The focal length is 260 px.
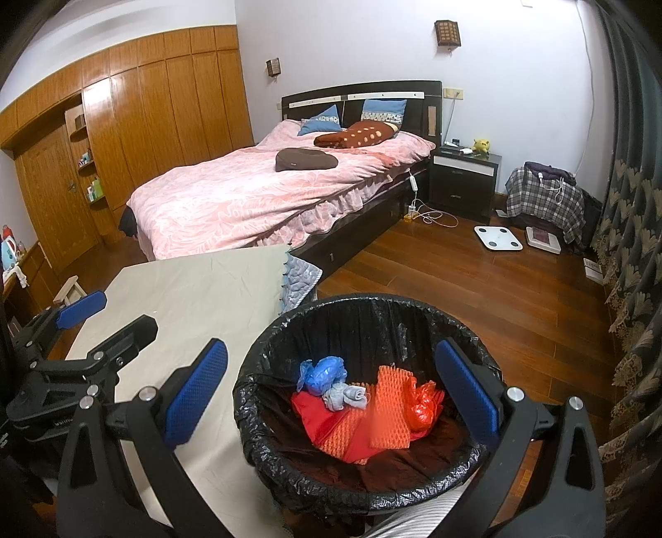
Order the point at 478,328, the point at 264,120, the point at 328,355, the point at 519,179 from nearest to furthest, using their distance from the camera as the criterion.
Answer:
the point at 328,355 → the point at 478,328 → the point at 519,179 → the point at 264,120

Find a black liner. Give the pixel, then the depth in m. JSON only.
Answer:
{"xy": [265, 385], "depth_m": 0.293}

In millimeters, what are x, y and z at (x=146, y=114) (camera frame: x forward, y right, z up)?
(2011, -2258, 1906)

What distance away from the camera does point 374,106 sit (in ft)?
6.05

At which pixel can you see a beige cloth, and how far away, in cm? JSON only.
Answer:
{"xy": [198, 298], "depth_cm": 48.0}

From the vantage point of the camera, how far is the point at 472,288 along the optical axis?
111.0 cm

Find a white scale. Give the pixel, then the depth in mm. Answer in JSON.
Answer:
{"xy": [499, 238], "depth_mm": 1401}

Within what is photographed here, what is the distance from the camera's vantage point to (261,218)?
3.005 ft

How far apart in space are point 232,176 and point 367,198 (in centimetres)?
76.1

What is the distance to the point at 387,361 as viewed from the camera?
40.9 cm

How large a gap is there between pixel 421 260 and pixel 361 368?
103.7cm

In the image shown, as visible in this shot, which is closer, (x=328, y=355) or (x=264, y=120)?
(x=328, y=355)

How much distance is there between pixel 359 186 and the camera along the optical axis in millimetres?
1277

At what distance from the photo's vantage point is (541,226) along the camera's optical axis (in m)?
1.35

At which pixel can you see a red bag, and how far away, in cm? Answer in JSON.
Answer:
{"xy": [421, 407], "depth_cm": 30.8}

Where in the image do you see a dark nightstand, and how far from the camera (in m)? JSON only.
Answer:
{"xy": [463, 186], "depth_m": 1.550}

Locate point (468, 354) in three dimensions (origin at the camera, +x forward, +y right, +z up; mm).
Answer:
(317, 198, -121)

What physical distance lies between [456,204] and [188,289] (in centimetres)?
177.5

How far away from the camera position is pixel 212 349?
10.2 centimetres

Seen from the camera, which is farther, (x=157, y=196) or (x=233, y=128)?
(x=233, y=128)

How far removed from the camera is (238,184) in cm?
103.9

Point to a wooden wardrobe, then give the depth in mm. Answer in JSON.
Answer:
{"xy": [157, 123], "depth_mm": 2184}

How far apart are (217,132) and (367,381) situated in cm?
365.7
